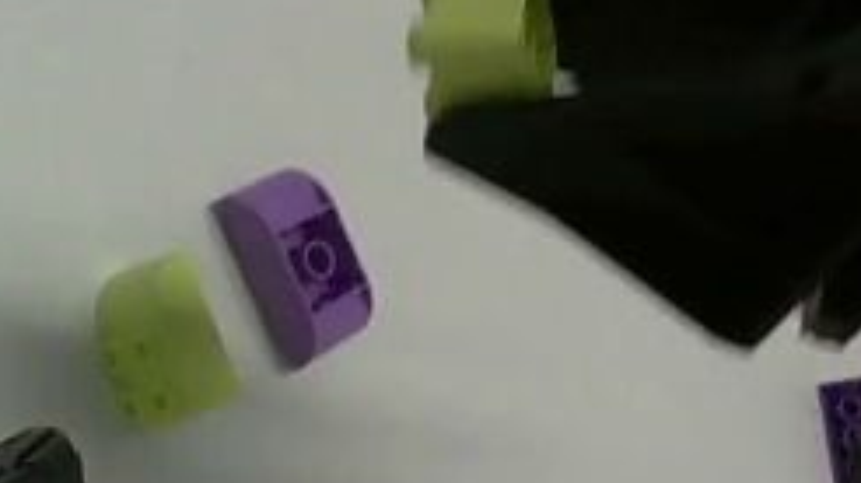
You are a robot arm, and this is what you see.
In a top-to-bottom list of what's in the photo, would the lime green curved brick at x=166, y=358 be placed ahead of the purple lego at x=281, y=225?
No
A curtain is lowered over the photo from its top edge. Which of the purple lego at x=281, y=225 or the lime green curved brick at x=166, y=358 gets covered first?
The purple lego
After a quarter turn to the right, which edge would the lime green curved brick at x=166, y=358 be closer to, the top or bottom?
Top
